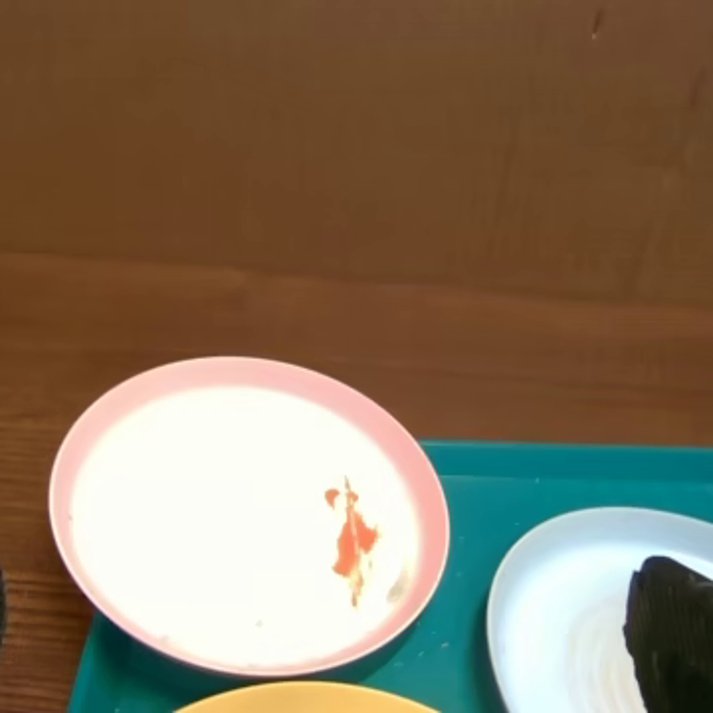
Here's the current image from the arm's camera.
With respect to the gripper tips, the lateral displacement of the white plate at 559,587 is 11.1 centimeters right.
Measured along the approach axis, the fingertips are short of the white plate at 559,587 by 14.8 centimeters.
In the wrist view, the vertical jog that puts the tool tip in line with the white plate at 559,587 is 15.2 centimeters down.
